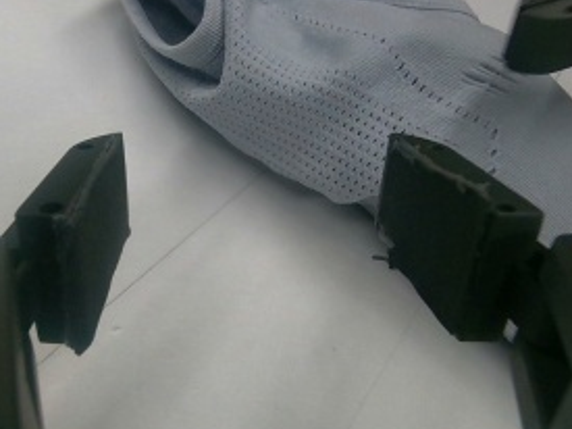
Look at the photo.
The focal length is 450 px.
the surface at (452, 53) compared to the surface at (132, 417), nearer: The surface at (132, 417).
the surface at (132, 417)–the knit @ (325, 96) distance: 13.5 centimeters.
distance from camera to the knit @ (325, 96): 18.1 centimeters.
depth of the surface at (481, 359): 21.1 centimeters.
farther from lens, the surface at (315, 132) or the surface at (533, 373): The surface at (315, 132).
